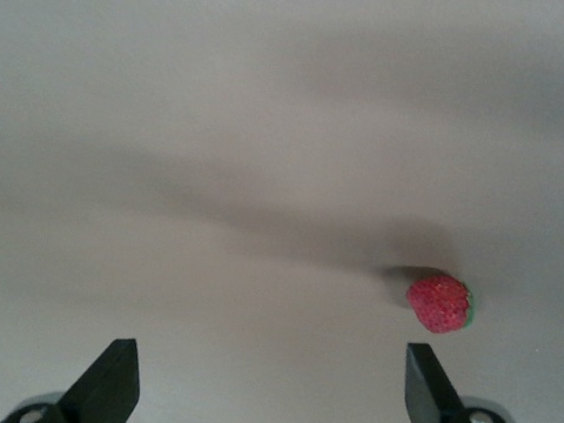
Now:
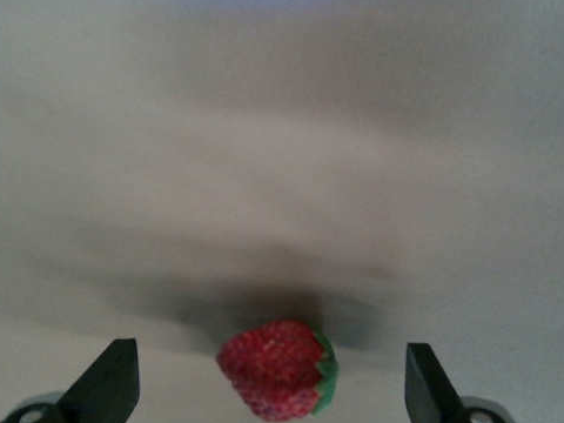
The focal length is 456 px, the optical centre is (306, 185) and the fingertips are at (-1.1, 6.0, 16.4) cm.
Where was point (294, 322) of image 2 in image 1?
[448, 275]
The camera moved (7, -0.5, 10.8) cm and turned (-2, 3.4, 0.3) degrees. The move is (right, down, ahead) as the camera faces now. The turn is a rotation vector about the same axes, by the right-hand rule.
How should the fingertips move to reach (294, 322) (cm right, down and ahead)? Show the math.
Match in image 1: (448, 275)
Lens distortion: small
Corrected for the turn = (448, 275) rotated by (2, -3.4, -0.3) degrees = (418, 257)
Parallax in x = 418 - 294 = 124 px
Pixels from centre = 418 - 306 = 112 px
Depth = (focal length × move right - pixels from centre × move ahead) / parallax = (456 × 7 - 112 × 10.8) / 124 = (3192 - 1209.6) / 124 = 1982.4 / 124 = 16.0 cm
Right of the camera = (x - centre x) × depth / focal length = (294 - 306) × 16.0 / 456 = -0.4 cm
Down from the camera = (y - centre y) × depth / focal length = (322 - 185) × 16.0 / 456 = 4.8 cm
From the fingertips = (right, down, depth) - fingertips = (-0.4, 4.8, 16.0) - (-1.1, 6.0, 16.4) = (0.7, -1.2, -0.4) cm
Would the fingertips close on that exact spot? maybe
